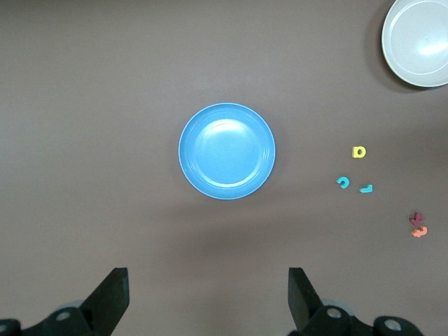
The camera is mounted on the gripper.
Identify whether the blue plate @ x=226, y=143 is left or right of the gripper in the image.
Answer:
right
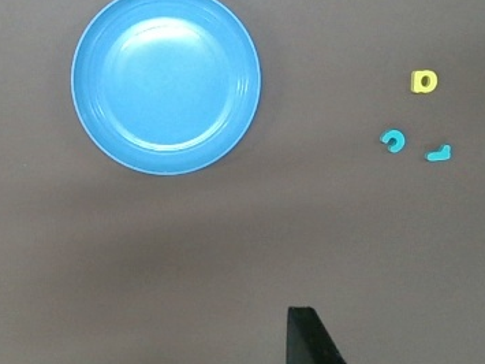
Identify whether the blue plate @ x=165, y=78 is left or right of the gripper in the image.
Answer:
right
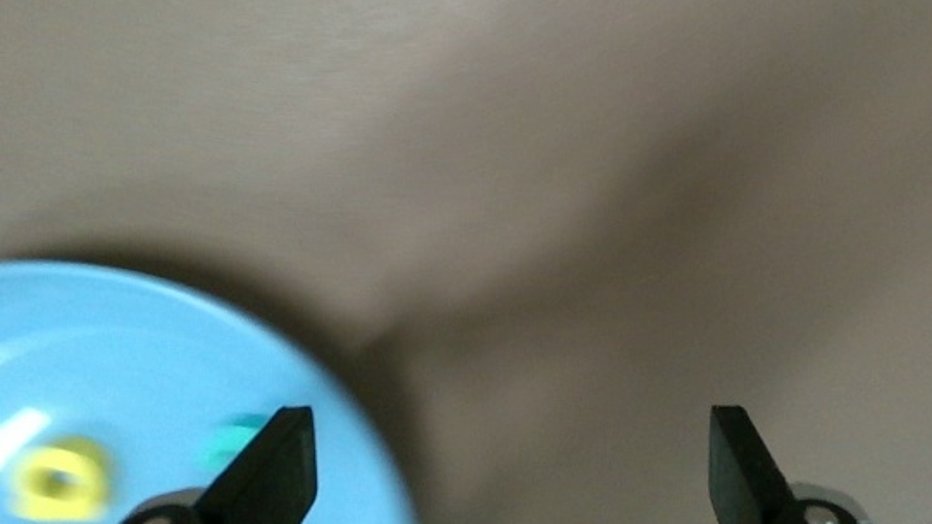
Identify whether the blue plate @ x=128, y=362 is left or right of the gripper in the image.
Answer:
left
